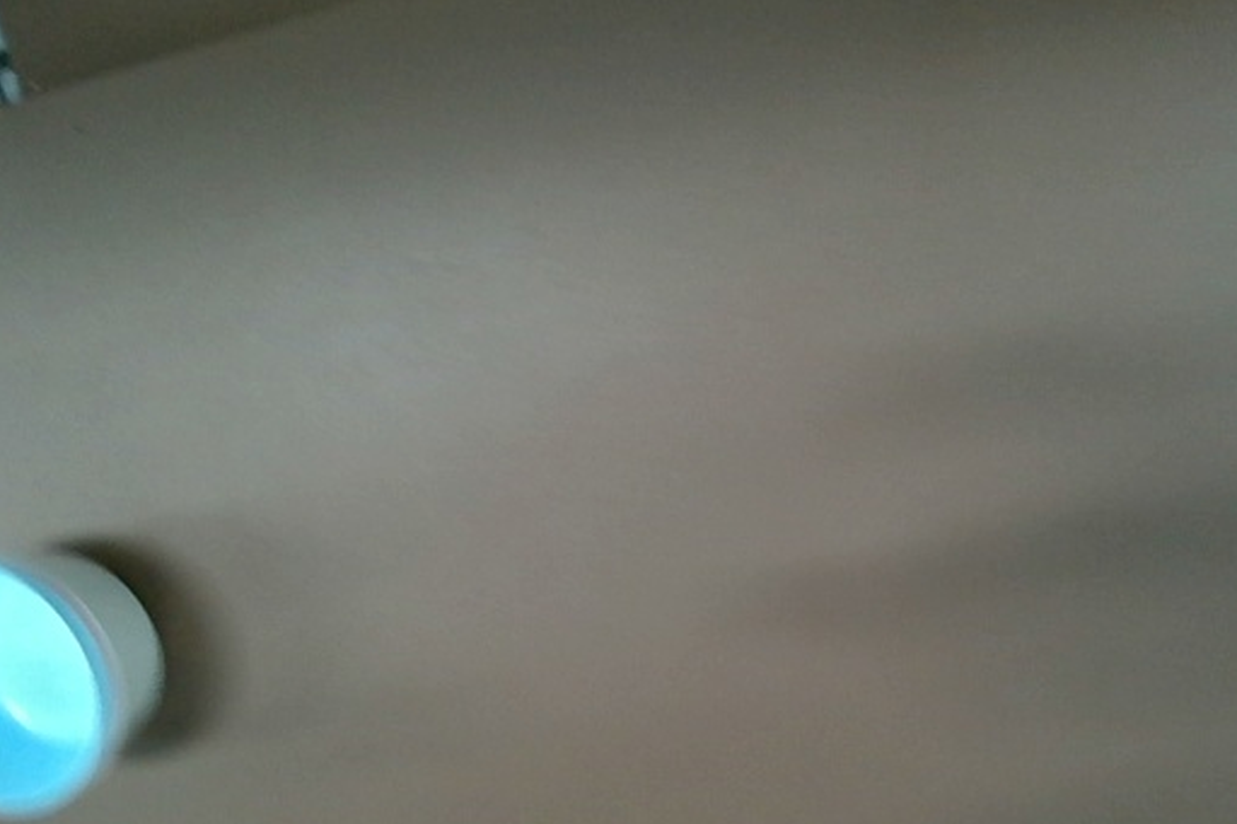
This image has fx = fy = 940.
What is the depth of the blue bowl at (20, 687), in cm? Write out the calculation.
Actual size ≈ 11.8 cm
Endpoints: (20, 556), (20, 817)
Apparent size = 817 - 556 = 261 px
Distance = focal length * actual size / apparent size = 940 * 11.8 / 261 = 42.5 cm
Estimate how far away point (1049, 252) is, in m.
0.369
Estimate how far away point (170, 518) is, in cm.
44.4
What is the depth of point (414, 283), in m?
0.406
